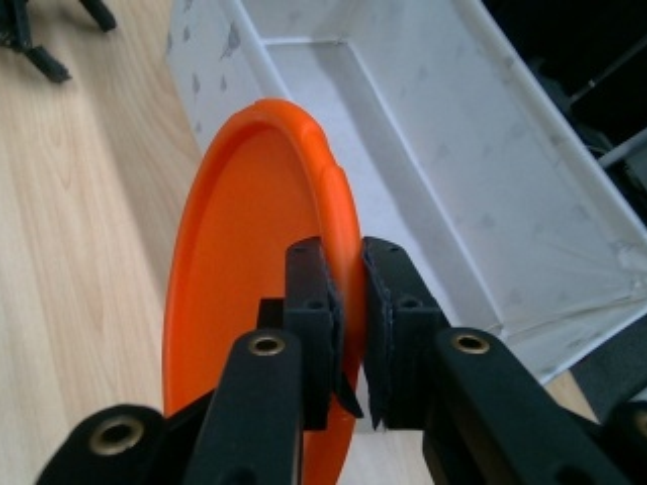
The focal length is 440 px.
How far does the camera sit from the plate near 253,251?
Answer:
19.7cm.
Given the point at 290,261 and the point at 152,23, return the one farther from the camera.
Answer:
The point at 152,23.
Which is closer: the point at 381,221, the point at 536,172?
Answer:
The point at 536,172.
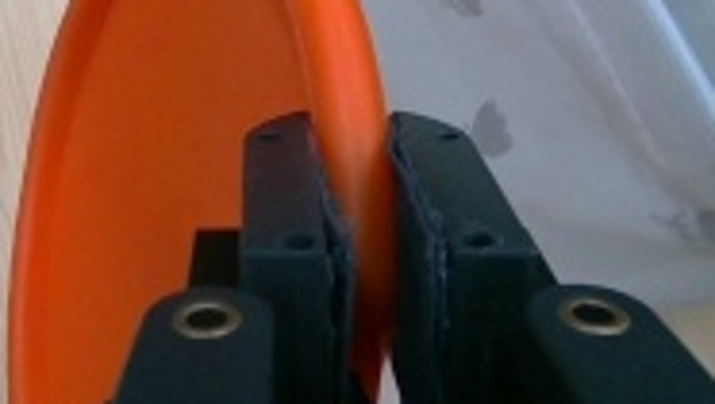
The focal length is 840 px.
How far does the camera sit from the bin wall near 543,25?
Answer:
24.0cm.
Given the point at 482,352 and the point at 101,21, return the one farther from the camera.
Answer:
The point at 101,21.
Which is closer: the point at 470,98, the point at 294,190?
Answer:
The point at 294,190.
